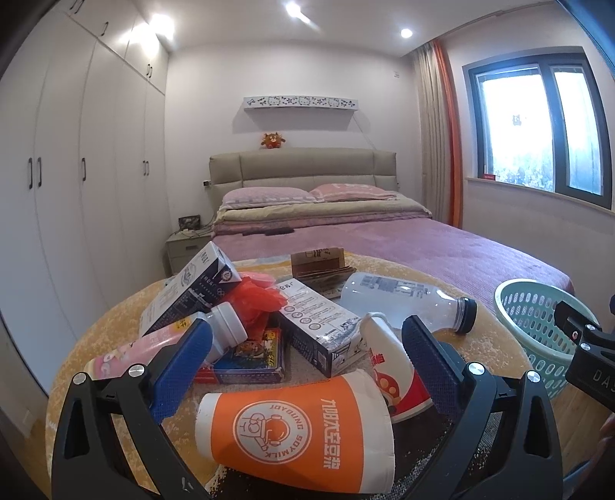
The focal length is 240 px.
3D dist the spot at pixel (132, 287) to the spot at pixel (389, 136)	9 ft.
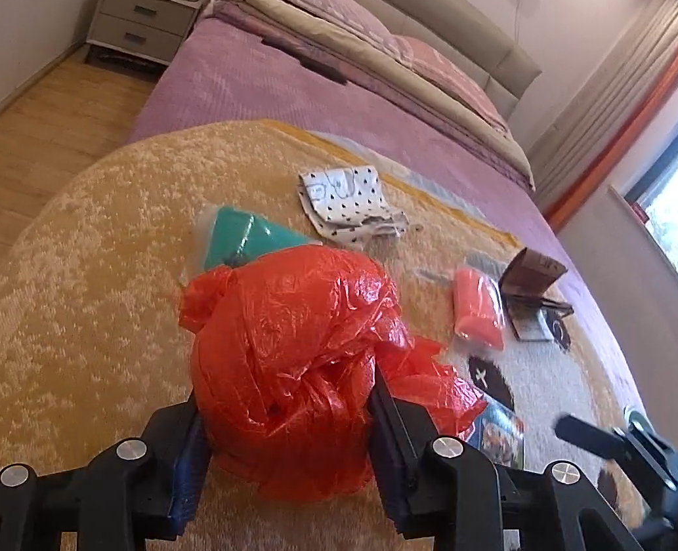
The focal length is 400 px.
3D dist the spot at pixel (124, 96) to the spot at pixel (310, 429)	6 ft.
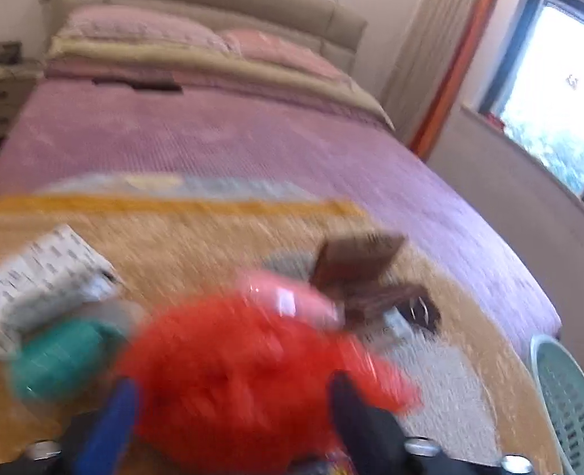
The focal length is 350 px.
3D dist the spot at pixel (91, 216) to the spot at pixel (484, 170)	8 ft.
